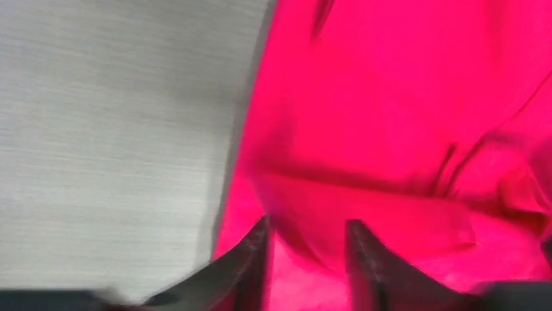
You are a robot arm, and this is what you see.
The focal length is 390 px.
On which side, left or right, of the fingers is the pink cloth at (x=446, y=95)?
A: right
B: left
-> A
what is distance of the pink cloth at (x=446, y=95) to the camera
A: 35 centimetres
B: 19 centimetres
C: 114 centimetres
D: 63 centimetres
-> B
